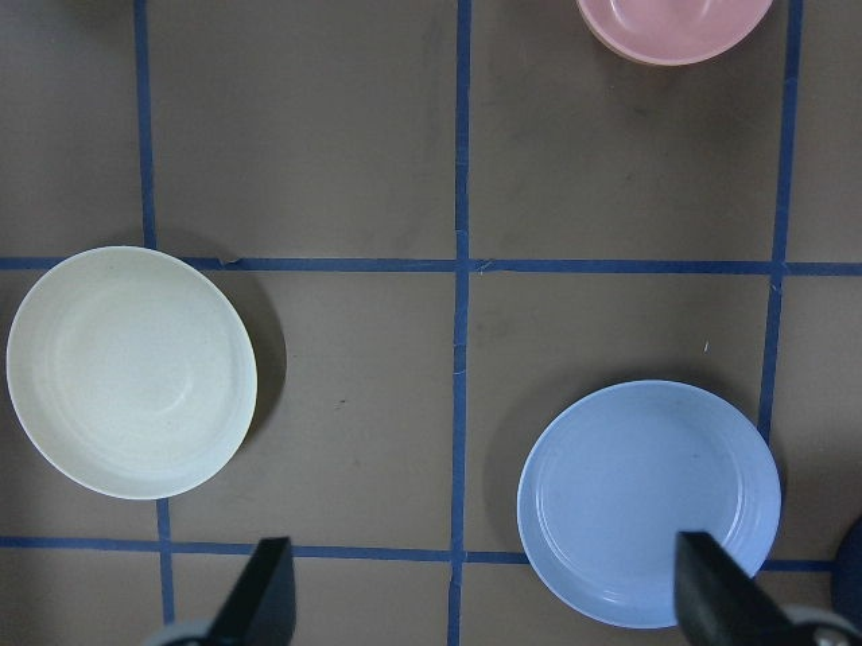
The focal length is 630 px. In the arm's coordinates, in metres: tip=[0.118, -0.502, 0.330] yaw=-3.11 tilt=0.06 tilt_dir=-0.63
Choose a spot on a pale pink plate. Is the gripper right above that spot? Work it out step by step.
Pale pink plate: at (660, 32)
Spot straight below the gripper: (471, 364)
Gap right in the image ≈ 0.139 m
Gap up in the image ≈ 0.241 m
Image right, in the arm's axes = (cos(yaw), sin(yaw)) = (cos(-3.11), sin(-3.11)) = (-1.000, -0.032)
Image up, in the arm's axes = (-sin(yaw), cos(yaw)) = (0.032, -1.000)
Move = gap right × image right + gap up × image up = 0.139 × (-1.000, -0.032) + 0.241 × (0.032, -1.000) = (-0.131, -0.245) m
Goal = tip + move = (0.118, -0.502) + (-0.131, -0.245) = (-0.013, -0.747) m
Length of the move = √((-0.131)² + (-0.245)²) = 0.278 m
Lined up (within 0.02 m)? 0.278 ≥ 0.02, so no
